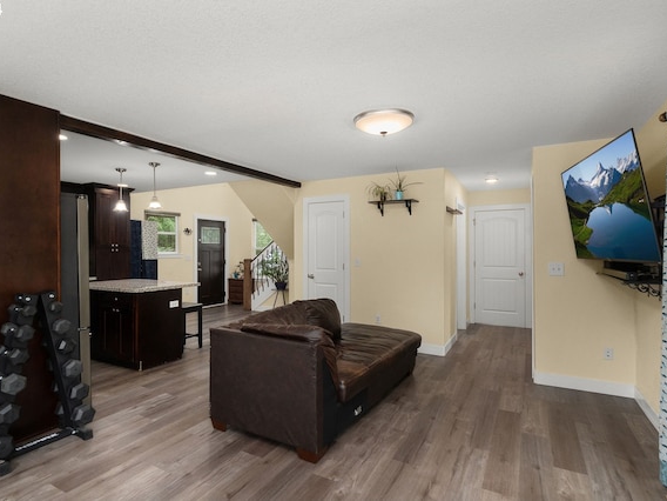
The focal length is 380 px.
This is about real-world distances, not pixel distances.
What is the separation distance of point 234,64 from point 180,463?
2.50m

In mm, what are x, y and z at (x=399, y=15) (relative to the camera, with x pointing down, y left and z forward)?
(-1055, -298, 1719)

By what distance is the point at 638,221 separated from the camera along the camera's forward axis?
8.30 ft

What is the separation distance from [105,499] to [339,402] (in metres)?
1.47

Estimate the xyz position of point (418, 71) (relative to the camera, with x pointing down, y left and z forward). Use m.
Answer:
(-1.06, -0.50, 2.27)

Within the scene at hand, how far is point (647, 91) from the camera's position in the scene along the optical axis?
2.62m

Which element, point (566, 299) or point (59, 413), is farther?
point (566, 299)

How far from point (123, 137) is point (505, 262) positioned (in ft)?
19.7

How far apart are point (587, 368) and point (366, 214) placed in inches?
122

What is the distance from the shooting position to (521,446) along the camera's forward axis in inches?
107

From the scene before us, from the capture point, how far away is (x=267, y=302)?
26.9 feet

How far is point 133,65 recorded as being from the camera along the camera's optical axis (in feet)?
7.08

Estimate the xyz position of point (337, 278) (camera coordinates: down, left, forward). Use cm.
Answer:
(42, -6, 571)

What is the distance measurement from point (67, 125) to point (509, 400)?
175 inches

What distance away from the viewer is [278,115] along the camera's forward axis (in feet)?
9.85

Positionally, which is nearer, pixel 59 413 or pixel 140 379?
pixel 59 413

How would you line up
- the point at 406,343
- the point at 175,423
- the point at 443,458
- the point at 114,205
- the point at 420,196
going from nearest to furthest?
the point at 443,458, the point at 175,423, the point at 406,343, the point at 420,196, the point at 114,205

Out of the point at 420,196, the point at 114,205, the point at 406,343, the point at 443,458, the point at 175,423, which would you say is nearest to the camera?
the point at 443,458

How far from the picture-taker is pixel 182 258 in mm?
8294

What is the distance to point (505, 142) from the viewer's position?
3.77 meters

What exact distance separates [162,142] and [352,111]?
203 centimetres

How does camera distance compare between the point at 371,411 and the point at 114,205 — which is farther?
the point at 114,205

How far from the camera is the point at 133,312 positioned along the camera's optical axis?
13.9ft
